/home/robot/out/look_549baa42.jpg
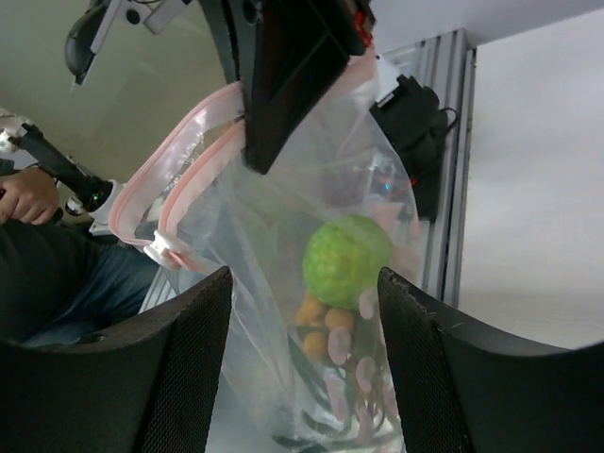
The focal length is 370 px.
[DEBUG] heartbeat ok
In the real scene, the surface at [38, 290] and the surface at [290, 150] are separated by 0.887 m, point to point.
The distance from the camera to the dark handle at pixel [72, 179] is 0.830 m.
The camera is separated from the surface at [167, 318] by 0.084 m.
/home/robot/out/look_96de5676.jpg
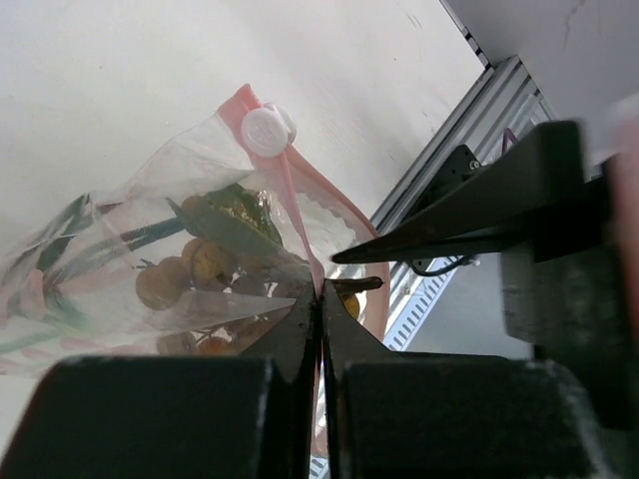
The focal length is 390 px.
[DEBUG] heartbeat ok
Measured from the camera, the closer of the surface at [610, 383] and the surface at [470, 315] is the surface at [610, 383].
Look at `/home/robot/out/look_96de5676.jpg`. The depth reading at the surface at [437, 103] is 0.566 m.
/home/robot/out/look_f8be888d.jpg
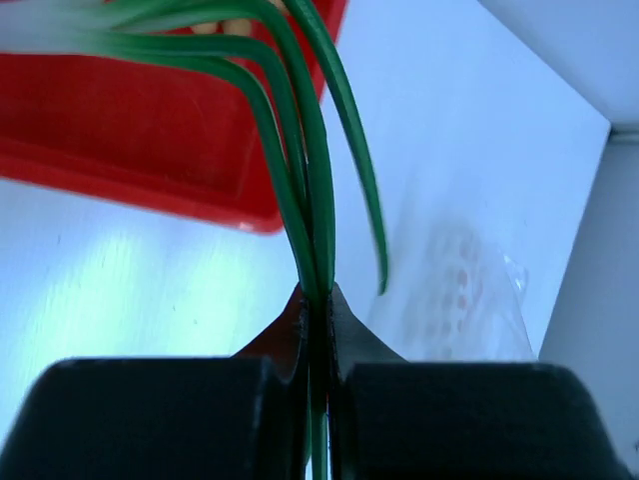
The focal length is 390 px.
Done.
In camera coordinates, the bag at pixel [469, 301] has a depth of 0.586 m.
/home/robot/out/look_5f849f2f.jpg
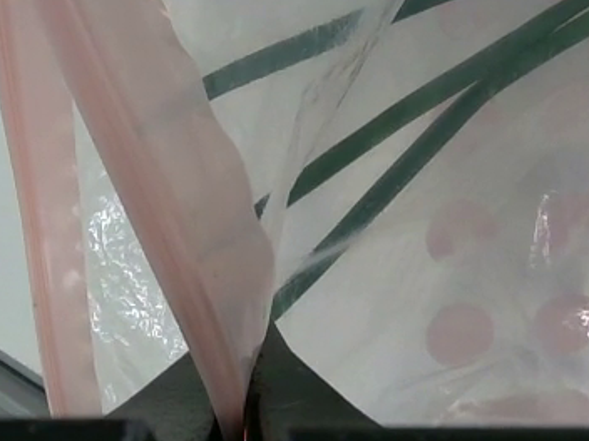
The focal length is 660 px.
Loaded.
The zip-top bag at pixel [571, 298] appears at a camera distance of 0.303 m.
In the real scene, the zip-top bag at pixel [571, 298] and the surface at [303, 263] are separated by 0.127 m, point to point.
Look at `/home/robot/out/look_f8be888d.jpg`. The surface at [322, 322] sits 0.108 m from the camera.
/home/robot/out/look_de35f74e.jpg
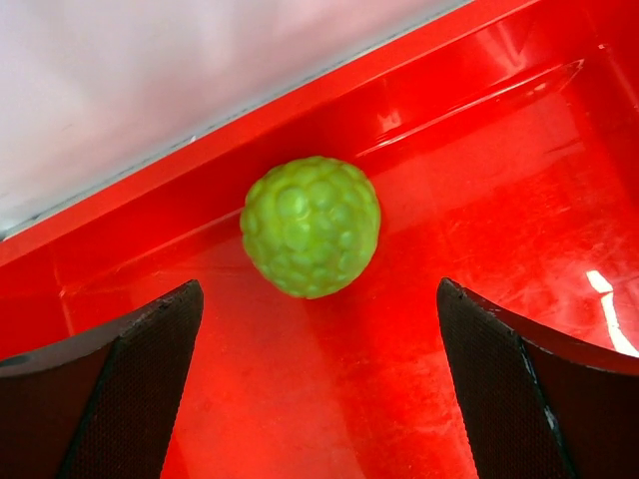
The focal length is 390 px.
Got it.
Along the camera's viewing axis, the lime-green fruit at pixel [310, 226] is 0.179 m out.
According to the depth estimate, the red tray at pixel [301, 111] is 0.185 m from the camera.
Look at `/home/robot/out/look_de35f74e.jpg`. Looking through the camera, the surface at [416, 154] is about 0.239 m away.
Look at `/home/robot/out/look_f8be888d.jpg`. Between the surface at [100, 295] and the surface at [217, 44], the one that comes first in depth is the surface at [217, 44].
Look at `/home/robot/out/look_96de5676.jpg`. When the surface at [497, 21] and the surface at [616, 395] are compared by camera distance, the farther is the surface at [497, 21].
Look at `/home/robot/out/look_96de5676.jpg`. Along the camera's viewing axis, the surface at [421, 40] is 0.558 m out.
